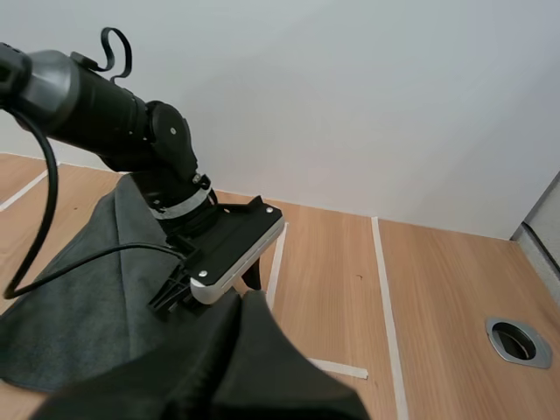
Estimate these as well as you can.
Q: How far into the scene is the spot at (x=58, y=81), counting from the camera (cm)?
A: I'd estimate 22.3 cm.
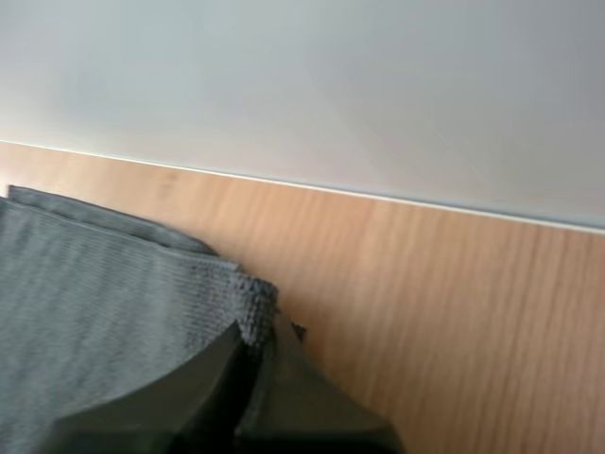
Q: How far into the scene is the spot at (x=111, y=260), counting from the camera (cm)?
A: I'd estimate 20.0 cm.
